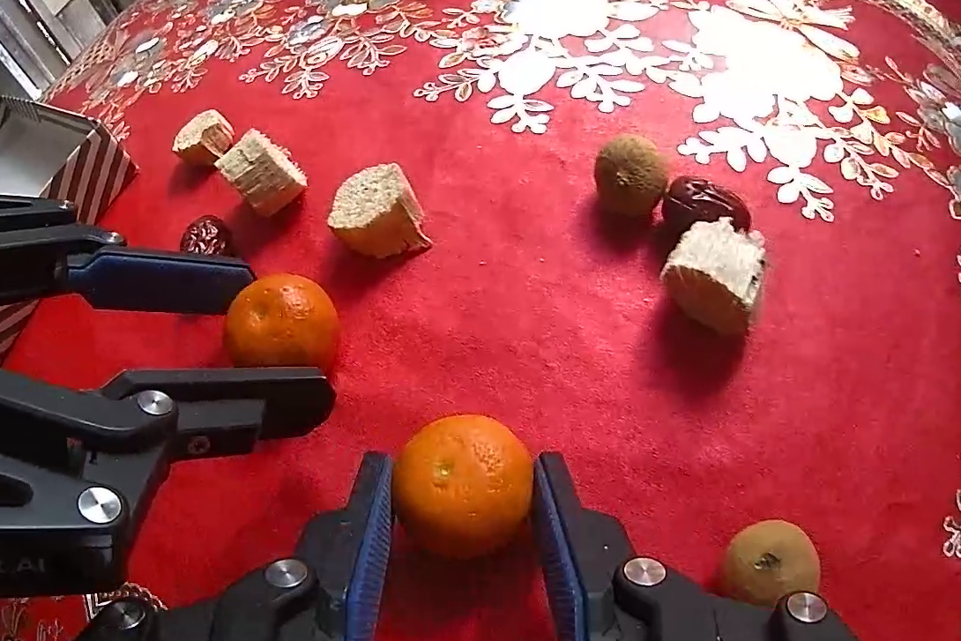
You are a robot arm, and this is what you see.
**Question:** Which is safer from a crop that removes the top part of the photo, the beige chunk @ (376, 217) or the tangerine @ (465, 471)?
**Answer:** the tangerine

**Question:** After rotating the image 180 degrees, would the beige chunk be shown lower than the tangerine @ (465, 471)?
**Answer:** yes

